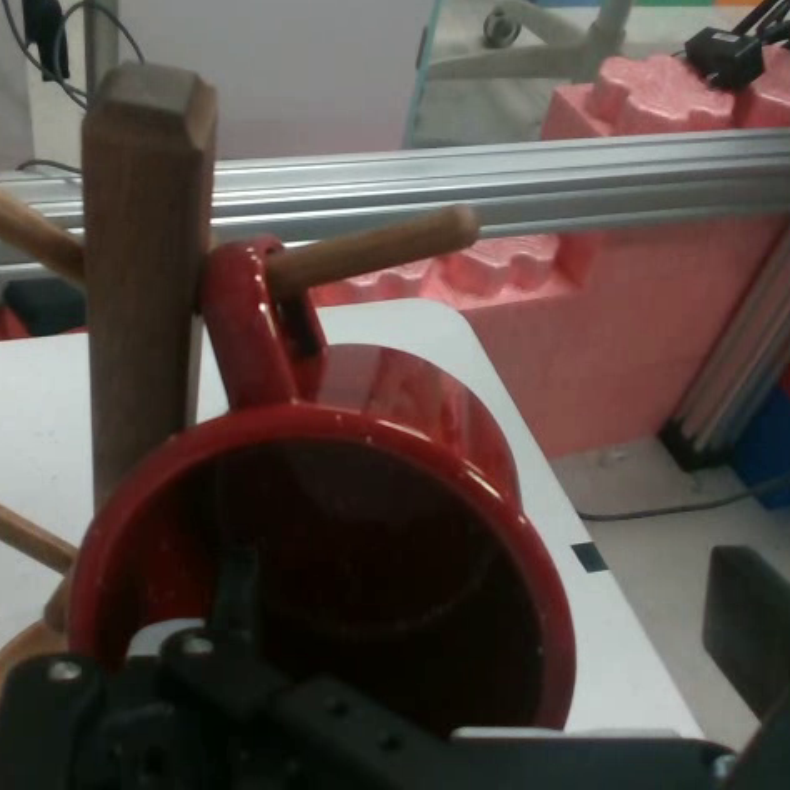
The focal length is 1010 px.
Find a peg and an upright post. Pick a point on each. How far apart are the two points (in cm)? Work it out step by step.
Peg: at (377, 250), depth ≈ 20.2 cm
Upright post: at (145, 274), depth ≈ 20.4 cm
Offset in the image plane ≈ 4.7 cm
Depth offset = 20.4 − 20.2 = 0.2 cm
Distance = √(offset in the image plane² + depth offset²) = √(4.7² + 0.2²) = 4.7 cm
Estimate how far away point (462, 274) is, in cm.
107.4
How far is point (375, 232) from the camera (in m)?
0.203
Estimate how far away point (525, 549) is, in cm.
18.4
